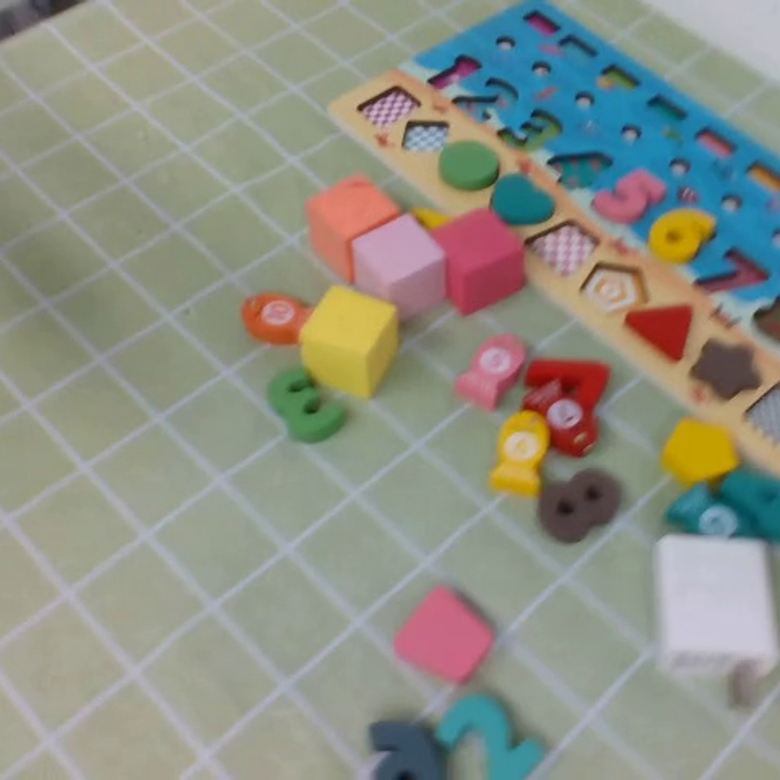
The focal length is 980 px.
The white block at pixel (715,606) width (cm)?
4.7

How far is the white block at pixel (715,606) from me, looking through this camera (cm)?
40.4

